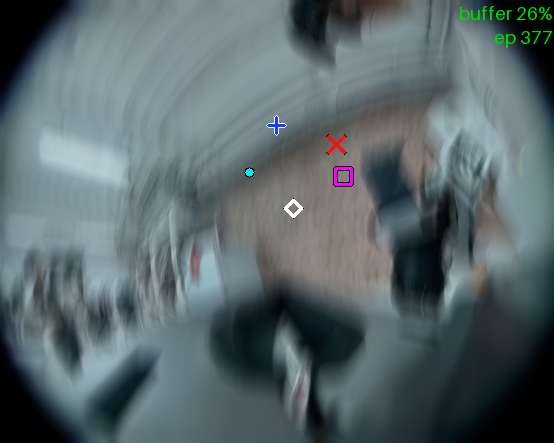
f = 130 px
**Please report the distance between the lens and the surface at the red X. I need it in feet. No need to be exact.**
4ft

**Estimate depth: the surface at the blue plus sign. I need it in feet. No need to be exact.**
4ft

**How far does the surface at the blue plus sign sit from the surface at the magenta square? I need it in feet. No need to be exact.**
3ft

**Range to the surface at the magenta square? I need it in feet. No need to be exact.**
4ft

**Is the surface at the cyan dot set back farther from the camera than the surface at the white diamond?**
Yes

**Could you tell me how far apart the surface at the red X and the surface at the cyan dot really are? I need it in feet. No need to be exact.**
4ft

